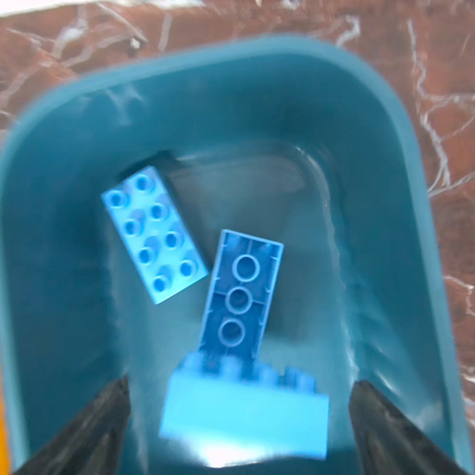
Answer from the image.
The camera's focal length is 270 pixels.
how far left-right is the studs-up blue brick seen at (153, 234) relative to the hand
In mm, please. 42 millimeters left
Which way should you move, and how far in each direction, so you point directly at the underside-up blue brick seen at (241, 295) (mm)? 5 millimeters right / 1 millimeter up
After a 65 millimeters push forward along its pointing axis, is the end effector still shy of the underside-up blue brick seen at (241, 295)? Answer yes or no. no
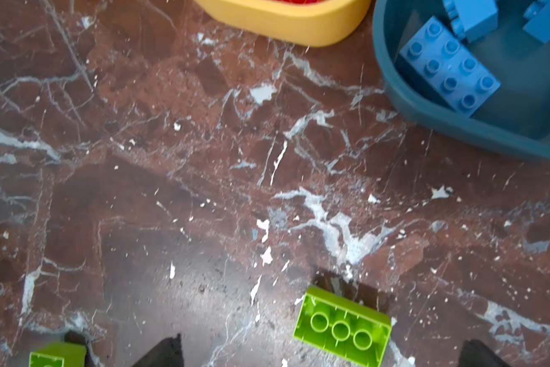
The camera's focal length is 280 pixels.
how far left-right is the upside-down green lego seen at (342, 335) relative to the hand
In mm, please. 20 millimeters right
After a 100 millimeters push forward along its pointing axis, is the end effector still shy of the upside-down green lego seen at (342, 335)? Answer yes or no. no
